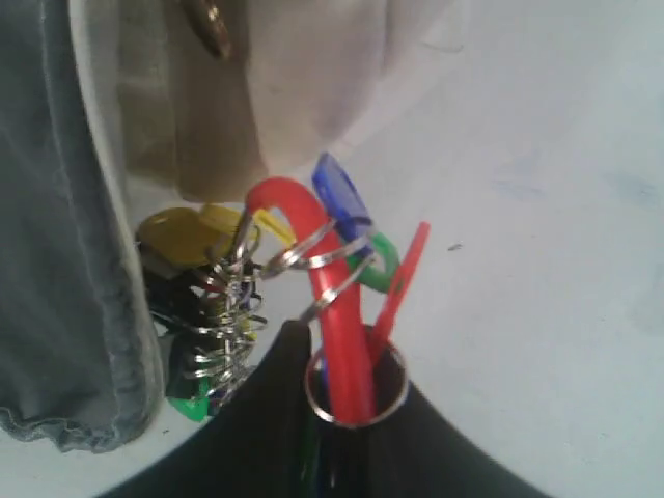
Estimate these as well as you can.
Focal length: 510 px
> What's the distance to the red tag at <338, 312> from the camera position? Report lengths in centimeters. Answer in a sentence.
The camera is 9.2 cm from the red tag at <338, 312>.
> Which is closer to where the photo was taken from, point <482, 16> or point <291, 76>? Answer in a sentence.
Point <291, 76> is the nearer one.
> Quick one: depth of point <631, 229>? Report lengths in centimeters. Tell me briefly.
About 29.0 cm from the camera.
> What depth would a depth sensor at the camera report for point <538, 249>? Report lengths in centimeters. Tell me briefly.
28.5 cm, roughly.
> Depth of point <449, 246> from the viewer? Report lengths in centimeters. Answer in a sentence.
It's 27.9 cm away.
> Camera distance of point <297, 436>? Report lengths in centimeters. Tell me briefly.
Close to 7.3 cm.
